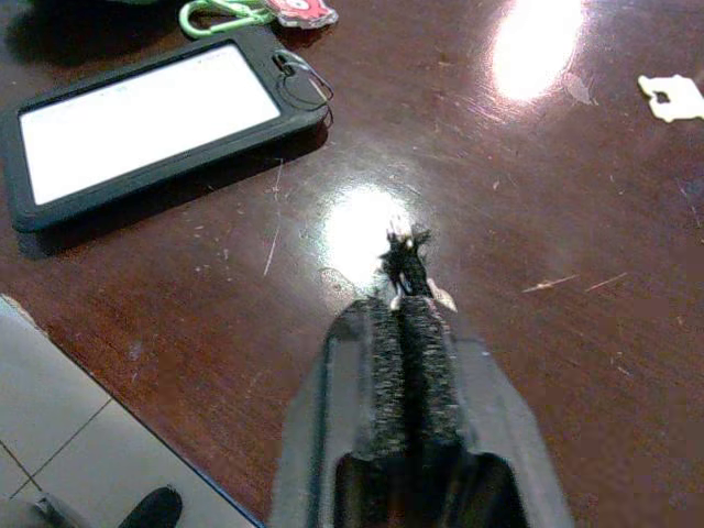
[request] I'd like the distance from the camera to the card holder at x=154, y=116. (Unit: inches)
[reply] 5.8 inches
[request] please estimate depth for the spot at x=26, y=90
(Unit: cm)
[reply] 16.6 centimetres
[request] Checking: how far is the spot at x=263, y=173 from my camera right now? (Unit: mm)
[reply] 144 millimetres
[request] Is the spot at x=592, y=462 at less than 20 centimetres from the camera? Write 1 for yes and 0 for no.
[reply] 1
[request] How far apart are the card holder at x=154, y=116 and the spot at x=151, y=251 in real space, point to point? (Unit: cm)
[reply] 4.7 centimetres
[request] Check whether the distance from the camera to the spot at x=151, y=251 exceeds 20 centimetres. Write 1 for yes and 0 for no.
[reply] 0
